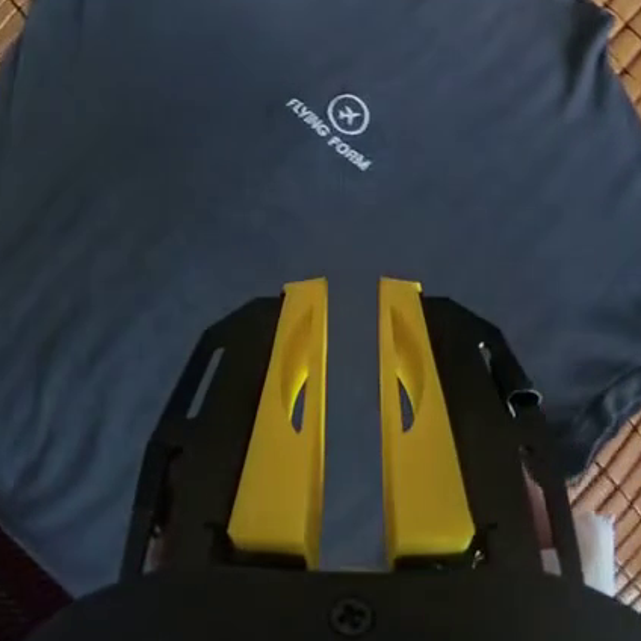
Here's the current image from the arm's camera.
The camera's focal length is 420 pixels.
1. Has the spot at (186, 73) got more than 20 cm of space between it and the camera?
yes
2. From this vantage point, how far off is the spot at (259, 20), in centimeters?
Estimated at 27.6 cm.
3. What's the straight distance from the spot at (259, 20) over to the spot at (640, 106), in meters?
Just about 0.334 m.
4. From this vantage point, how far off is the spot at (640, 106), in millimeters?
The camera is 273 mm from the spot at (640, 106).
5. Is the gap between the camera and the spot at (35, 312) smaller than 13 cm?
no
